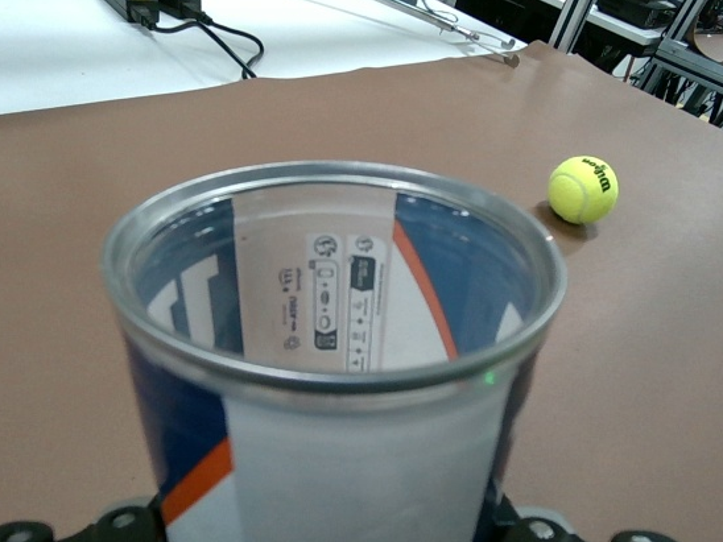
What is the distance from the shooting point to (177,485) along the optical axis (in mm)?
99

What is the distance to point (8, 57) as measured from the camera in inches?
22.09

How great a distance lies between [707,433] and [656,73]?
1591mm

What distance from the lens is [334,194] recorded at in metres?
0.153

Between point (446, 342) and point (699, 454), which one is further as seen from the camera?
point (699, 454)

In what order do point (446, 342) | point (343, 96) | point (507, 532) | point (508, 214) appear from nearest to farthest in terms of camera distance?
point (507, 532) < point (508, 214) < point (446, 342) < point (343, 96)

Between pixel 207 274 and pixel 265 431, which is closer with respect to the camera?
pixel 265 431

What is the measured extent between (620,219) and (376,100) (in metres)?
0.327

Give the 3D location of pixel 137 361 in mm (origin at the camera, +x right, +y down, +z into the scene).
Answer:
(-41, 17, 93)

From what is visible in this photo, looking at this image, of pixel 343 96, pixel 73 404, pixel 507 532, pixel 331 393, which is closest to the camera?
pixel 331 393

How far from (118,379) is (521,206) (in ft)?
1.355

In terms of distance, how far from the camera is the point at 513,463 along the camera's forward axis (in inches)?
11.77

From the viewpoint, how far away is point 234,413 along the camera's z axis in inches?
3.30

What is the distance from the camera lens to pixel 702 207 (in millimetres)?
633

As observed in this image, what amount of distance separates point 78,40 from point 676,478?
29.42 inches

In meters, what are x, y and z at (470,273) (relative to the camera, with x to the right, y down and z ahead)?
(0.031, 0.001, 0.145)

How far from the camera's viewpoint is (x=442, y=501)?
0.096 meters

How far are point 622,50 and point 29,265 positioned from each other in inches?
67.98

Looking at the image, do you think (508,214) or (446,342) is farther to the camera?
(446,342)

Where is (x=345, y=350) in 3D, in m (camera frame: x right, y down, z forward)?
(-0.005, 0.026, 0.170)

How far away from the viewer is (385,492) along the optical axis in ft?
0.293

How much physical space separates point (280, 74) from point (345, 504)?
2.169 feet

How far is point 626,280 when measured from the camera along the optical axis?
18.61 inches
